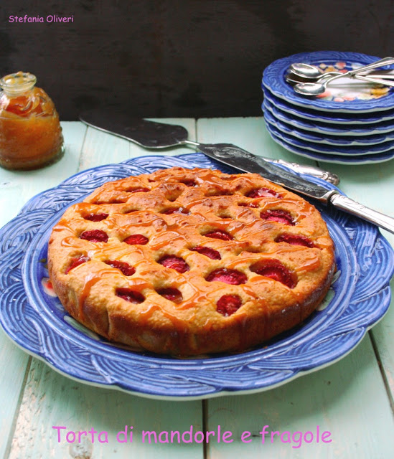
Q: How far off is point (381, 123) from whoever took this picture?
A: 866 mm
Q: Estimate depth: the silver spoon @ (308, 71).
A: 908 mm
Q: Which of the metal cake server @ (171, 138) and the golden baked crust @ (190, 262) is the camera farther from?
A: the metal cake server
Q: Is point (292, 74) nearer to the point the photo was taken from than point (143, 224)? (Y/N)
A: N
Q: Does point (30, 126) fall at a range of less than 520 mm from the camera? (Y/N)
A: N
Q: What is the direct line distance between the silver spoon @ (308, 71) and the golden baked crust @ (190, 262)?
A: 341 mm
